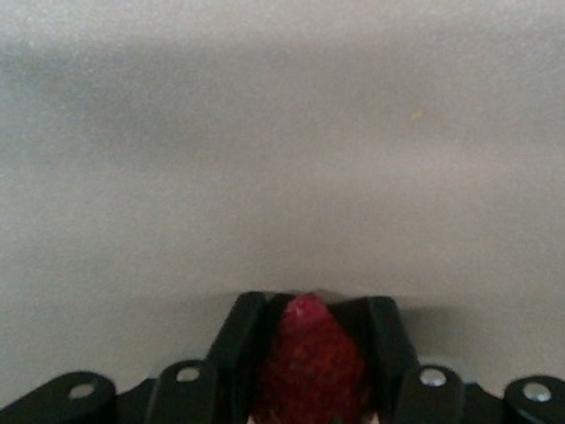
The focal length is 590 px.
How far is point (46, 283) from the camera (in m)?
0.156
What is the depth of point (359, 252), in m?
0.149
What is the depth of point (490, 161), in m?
0.143
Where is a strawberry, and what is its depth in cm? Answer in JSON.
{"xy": [311, 405], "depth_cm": 13.4}
